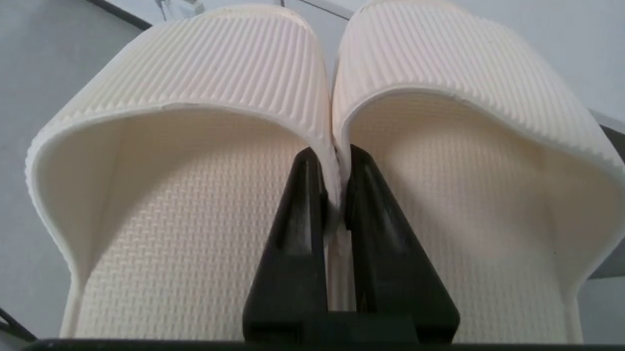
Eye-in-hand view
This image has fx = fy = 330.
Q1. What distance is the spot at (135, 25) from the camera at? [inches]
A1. 44.4

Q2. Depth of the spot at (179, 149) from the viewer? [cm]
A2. 19.8

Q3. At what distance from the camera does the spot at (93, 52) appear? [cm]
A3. 137.5

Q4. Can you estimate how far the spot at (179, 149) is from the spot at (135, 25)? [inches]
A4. 47.0

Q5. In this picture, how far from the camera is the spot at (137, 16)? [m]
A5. 1.069

